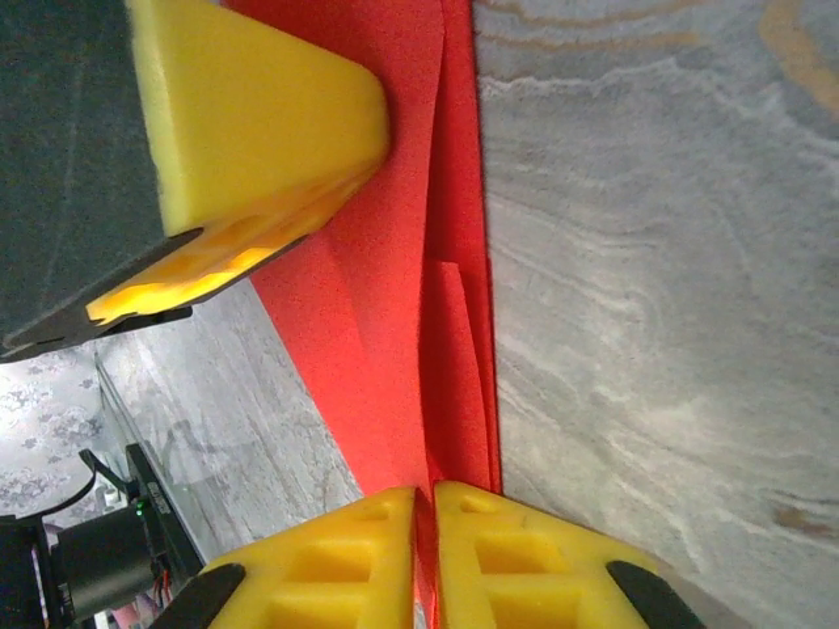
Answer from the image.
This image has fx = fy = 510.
(1) Distance from the jaw tips to the layered red folds located at (407,302) along the approach axis? Tell me briefly.
Solution: Estimated 1.5 centimeters.
(2) Give the two-axis move, ignoring depth, that centers the gripper on the layered red folds located at (407,302). Tell me briefly.
Solution: Roughly 0.4 centimeters left and 3.5 centimeters up.
